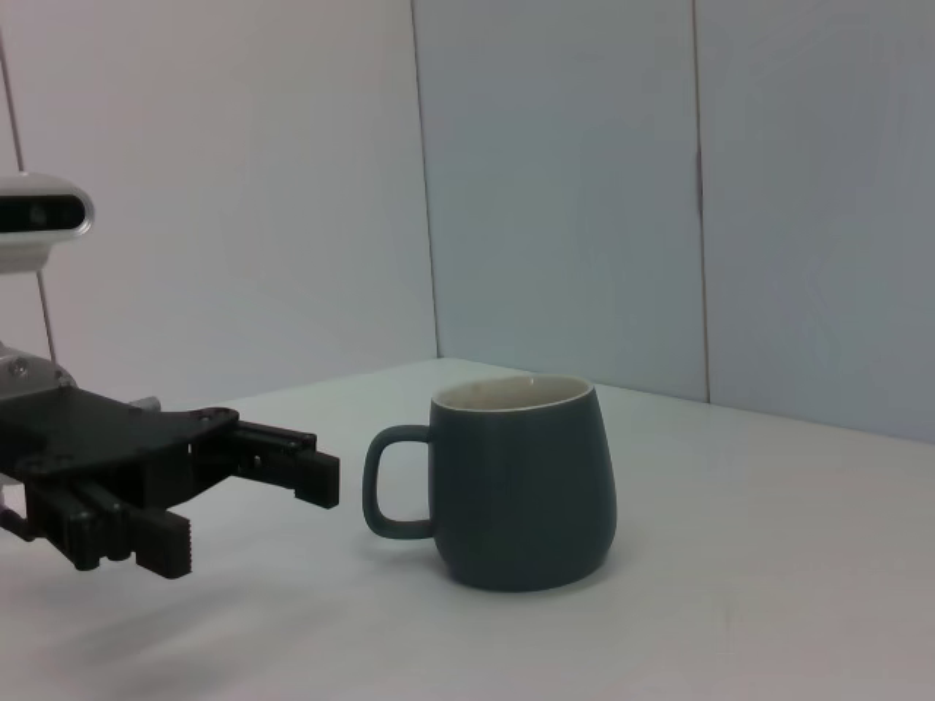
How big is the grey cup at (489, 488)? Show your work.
Physical span ≈ 13.1 cm
Opposite edges: (363, 505), (610, 472)
Span in pixels = √((610 − 363)² + (505 − 472)²) = 249 px
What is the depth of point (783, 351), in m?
0.646
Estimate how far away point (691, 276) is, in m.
0.700
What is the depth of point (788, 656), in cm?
34.2
